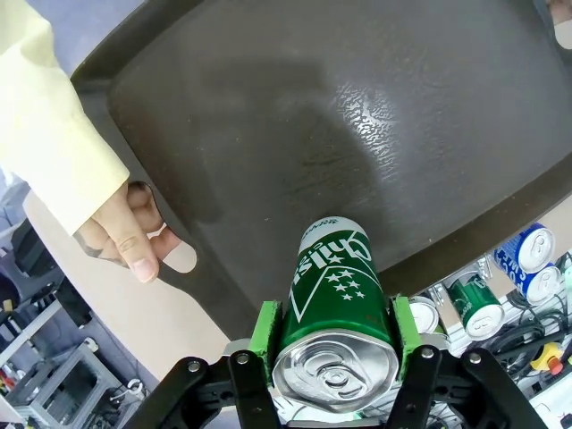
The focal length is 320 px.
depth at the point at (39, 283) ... 1406 millimeters
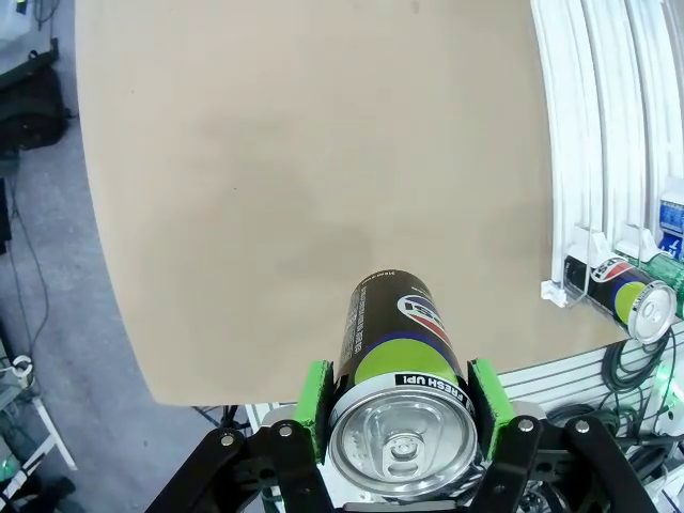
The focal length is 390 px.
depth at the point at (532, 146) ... 349 millimeters
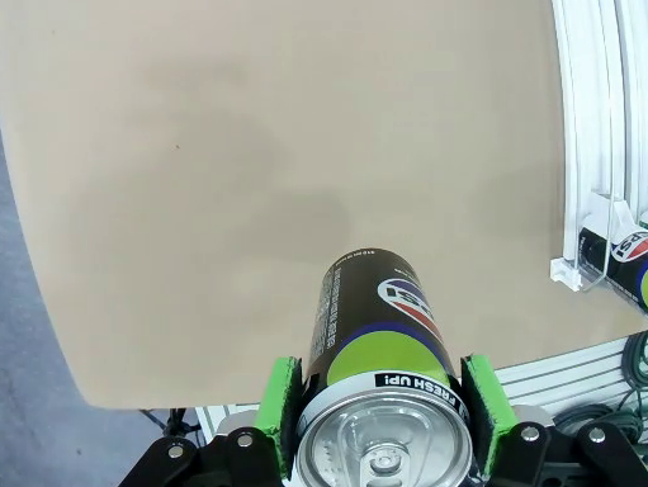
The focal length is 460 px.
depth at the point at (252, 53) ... 329 millimeters
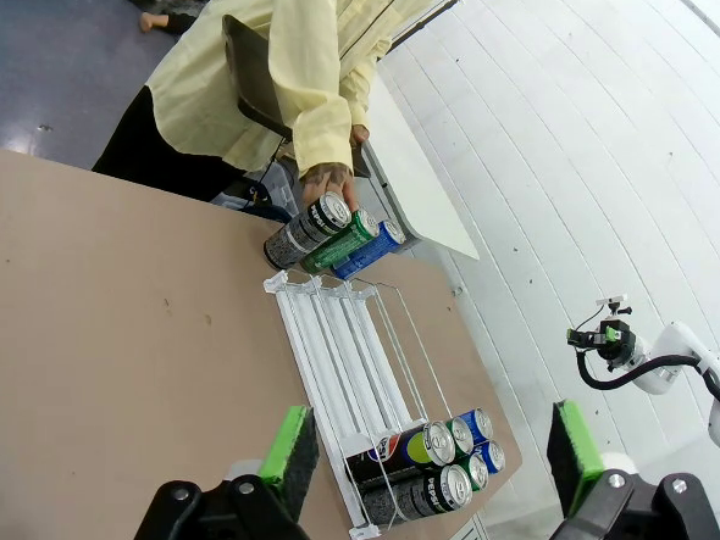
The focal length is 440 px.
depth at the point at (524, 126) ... 2109 millimeters
